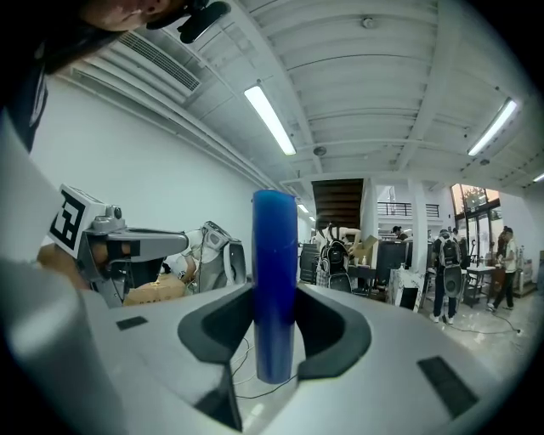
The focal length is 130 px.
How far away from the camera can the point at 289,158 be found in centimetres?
262.8

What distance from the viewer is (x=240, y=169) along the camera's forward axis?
9.196ft

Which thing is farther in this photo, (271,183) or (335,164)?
(271,183)

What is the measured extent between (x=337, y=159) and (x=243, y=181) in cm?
227.2

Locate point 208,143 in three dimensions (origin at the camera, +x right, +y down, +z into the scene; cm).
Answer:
(-107.7, -130.8, 182.5)

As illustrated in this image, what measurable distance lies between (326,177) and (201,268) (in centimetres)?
295.3

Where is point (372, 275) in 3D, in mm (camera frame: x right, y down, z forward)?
(1522, 834, 1585)

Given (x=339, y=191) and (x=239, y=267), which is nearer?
(x=239, y=267)

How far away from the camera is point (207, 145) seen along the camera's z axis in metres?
2.125

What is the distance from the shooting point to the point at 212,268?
1.209 m

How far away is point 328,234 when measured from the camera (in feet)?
5.807

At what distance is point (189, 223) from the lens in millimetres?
2048

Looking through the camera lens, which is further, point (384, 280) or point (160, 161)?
point (384, 280)

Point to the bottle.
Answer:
(276, 289)

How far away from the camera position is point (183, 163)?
1895 mm

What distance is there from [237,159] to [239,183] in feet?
2.647

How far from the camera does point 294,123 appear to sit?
5.616 feet

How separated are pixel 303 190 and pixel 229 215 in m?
2.400
